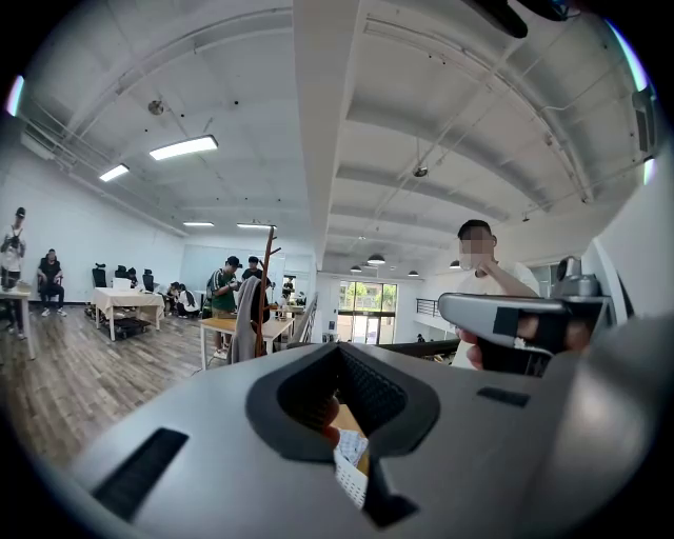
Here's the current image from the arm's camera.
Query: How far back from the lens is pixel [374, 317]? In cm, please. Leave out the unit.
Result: 588.0
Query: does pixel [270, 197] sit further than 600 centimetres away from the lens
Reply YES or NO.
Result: NO
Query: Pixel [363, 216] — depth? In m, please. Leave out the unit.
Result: 4.332
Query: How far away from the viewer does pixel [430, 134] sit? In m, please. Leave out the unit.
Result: 1.624
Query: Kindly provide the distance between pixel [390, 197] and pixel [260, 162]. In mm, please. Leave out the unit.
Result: 2909
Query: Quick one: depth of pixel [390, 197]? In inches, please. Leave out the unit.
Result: 136.1
